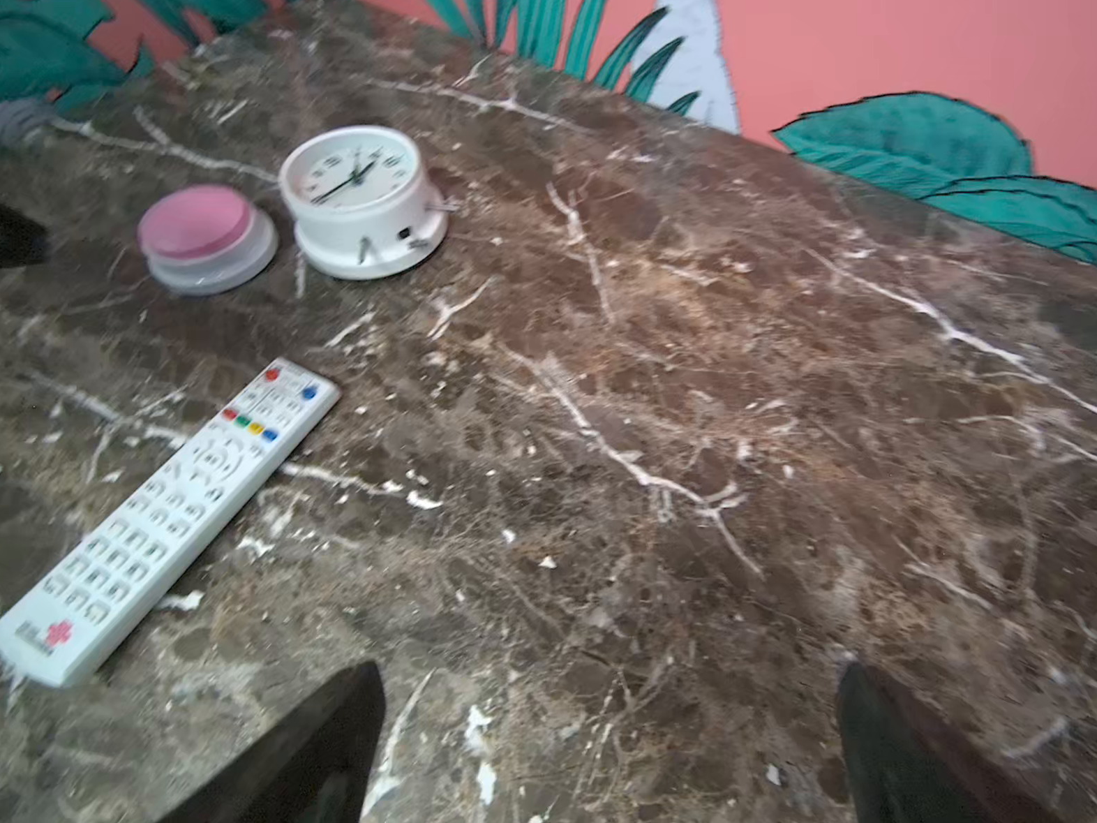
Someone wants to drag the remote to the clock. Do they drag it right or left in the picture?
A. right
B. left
A. right
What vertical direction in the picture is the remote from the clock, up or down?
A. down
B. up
A. down
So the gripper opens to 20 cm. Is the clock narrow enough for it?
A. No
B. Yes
B. Yes
